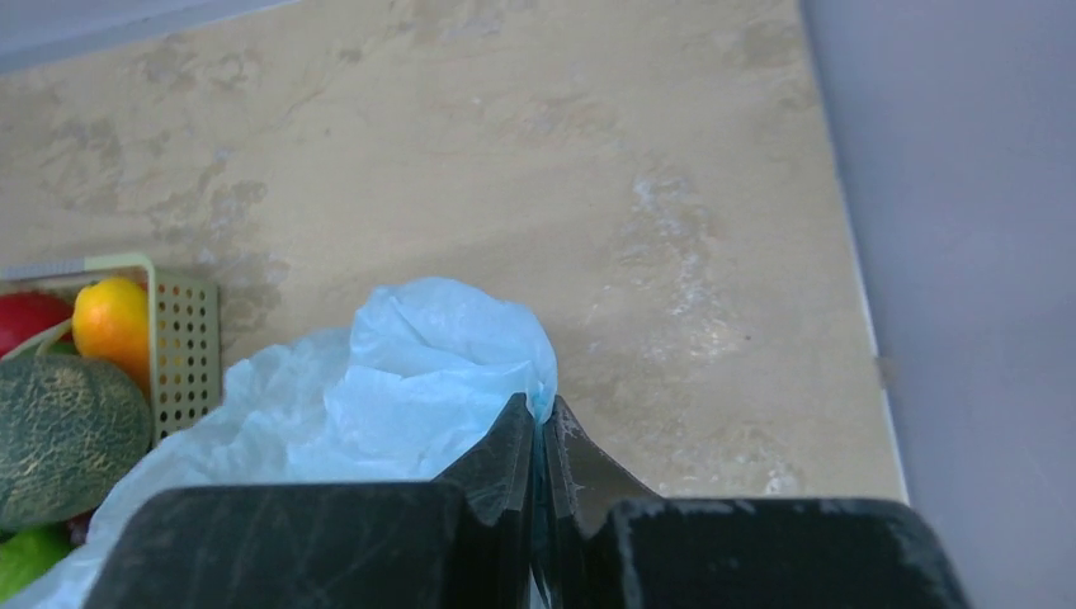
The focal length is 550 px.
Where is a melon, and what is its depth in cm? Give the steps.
Position in the image: (76, 421)
Edges: (76, 357), (76, 515)
Apparent size = 515 − 357 = 158 px
True size ≈ 10.5 cm
Depth = focal length × true size ÷ apparent size = 550 × 10.5 ÷ 158 = 36.6 cm
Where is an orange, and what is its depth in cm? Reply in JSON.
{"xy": [109, 320], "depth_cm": 41.6}
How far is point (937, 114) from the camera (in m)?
0.34
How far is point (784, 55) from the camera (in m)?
0.46
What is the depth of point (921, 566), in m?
0.03
